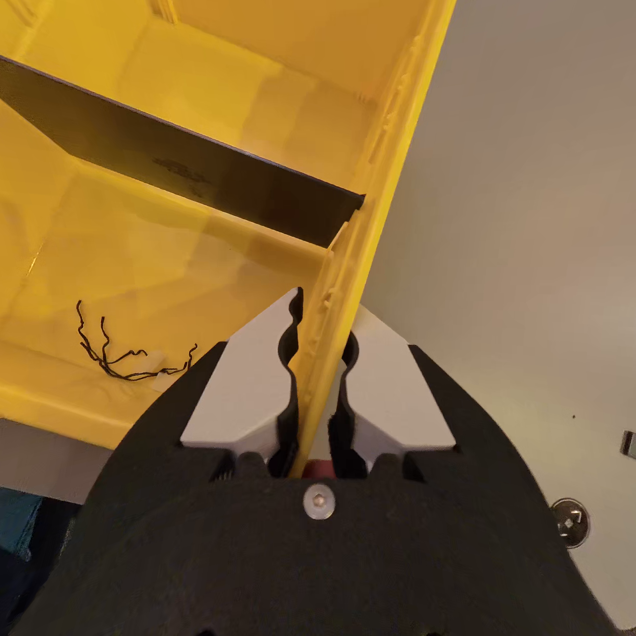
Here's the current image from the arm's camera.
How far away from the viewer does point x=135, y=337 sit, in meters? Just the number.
0.179

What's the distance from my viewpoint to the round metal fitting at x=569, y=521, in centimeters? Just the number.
19.9

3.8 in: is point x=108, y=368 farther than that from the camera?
Yes

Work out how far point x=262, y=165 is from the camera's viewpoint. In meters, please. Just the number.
0.124

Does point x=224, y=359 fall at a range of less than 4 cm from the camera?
No

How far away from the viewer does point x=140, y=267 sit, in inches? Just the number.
7.2

